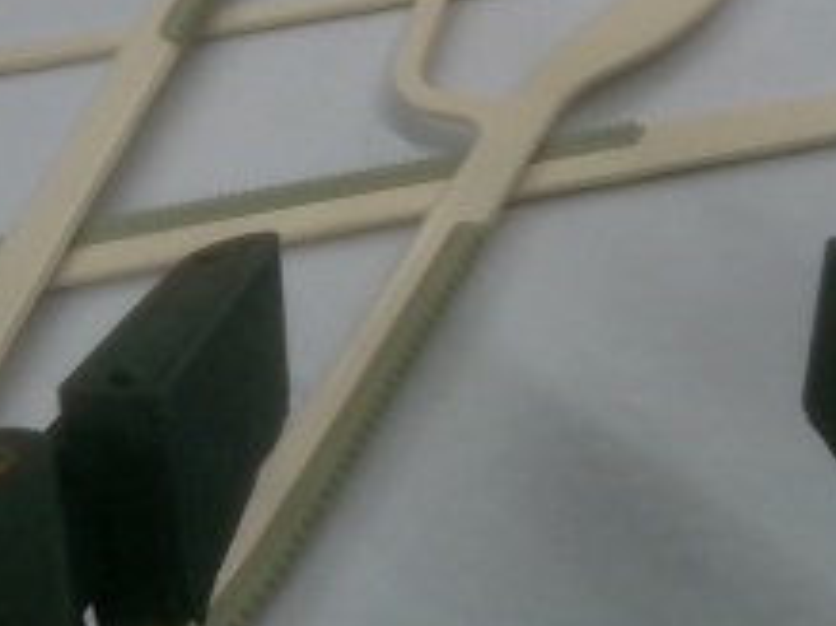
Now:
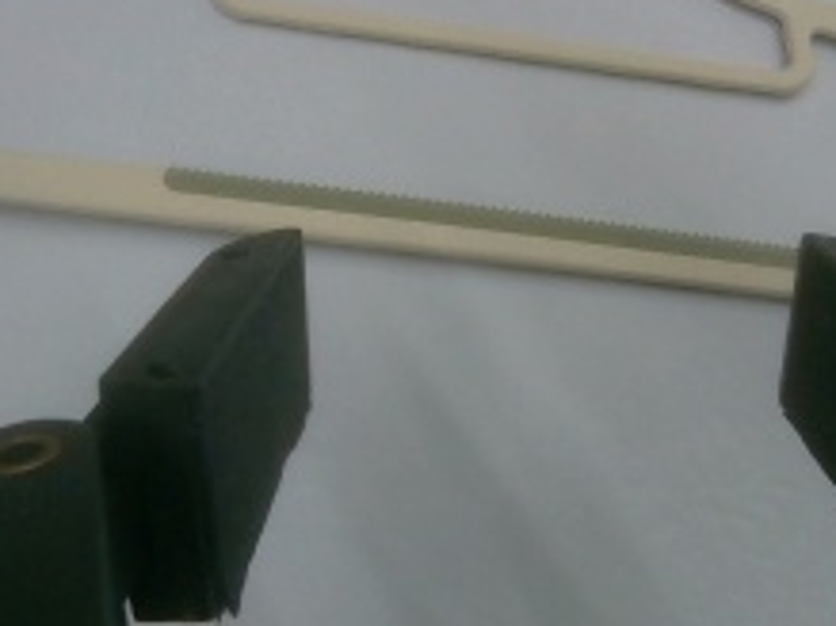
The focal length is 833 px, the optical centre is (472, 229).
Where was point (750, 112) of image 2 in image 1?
[520, 5]
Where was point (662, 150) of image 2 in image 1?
[430, 74]
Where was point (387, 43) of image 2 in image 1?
[109, 58]
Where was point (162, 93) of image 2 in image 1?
out of view
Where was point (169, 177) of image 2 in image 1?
out of view
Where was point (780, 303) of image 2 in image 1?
[593, 193]
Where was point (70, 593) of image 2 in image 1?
on the gripper
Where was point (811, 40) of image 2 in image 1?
out of view
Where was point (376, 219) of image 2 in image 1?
[120, 243]
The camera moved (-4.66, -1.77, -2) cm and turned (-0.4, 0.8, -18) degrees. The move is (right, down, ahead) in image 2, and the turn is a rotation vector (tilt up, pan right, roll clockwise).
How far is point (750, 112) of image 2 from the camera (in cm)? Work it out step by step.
Match in image 1: (520, 5)
Lens distortion: small
Without the rotation = (520, 5) rotated by (0.4, -0.8, 18) degrees = (576, 23)
Shift in x = 576 − 750 = -174 px
Pixels from centre = 576 − 472 = 104 px
Depth = (focal length × move right − pixels from centre × move ahead) ÷ shift = (833 × (-4.66) − 104 × (-2)) ÷ (-174) = (-3881.78 − (-208)) ÷ (-174) = -3673.78 ÷ (-174) = 21.1 cm
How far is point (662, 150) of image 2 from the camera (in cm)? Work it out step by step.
Match in image 1: (430, 74)
Lens distortion: small
Without the rotation = (430, 74) rotated by (0.4, -0.8, 18) degrees = (469, 61)
Shift in x = 469 − 662 = -193 px
Pixels from centre = 469 − 472 = -3 px
Depth = (focal length × move right − pixels from centre × move ahead) ÷ shift = (833 × (-4.66) − (-3) × (-2)) ÷ (-193) = (-3881.78 − 6) ÷ (-193) = -3887.78 ÷ (-193) = 20.1 cm
